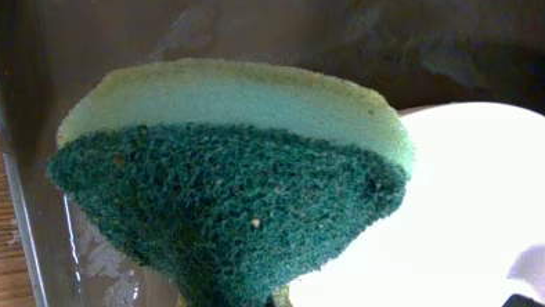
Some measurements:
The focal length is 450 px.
**Question:** Could you estimate how far the spot at column 109, row 42 is from the camera (inches)? Digits only.
**Answer:** 5.6

**Question:** At what distance from the camera does the green sponge at column 228, row 188 appear (inches)? Digits only.
**Answer:** 2.6

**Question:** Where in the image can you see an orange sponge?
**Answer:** not in the image

